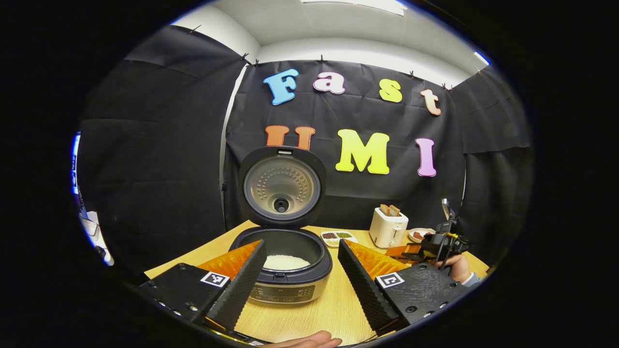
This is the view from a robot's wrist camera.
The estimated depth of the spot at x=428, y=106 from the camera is 0.77 m.
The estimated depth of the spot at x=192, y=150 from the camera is 0.67 m.
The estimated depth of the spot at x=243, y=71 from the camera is 0.88 m.
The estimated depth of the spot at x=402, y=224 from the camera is 0.49 m.
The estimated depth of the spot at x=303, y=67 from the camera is 0.88 m.
